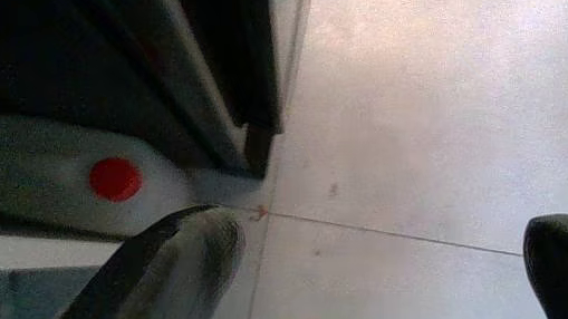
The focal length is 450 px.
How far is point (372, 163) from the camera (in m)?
0.712
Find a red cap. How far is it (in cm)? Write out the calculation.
Location: (114, 177)
Endpoints: (115, 157), (115, 201)
Apparent span = 201 - 157 = 44 px
Actual span ≈ 4.3 cm
Distance from the camera = focal length × actual span / apparent span = 450 × 4.3 / 44 = 44.0 cm
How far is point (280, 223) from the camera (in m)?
0.685
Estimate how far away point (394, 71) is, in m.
0.736
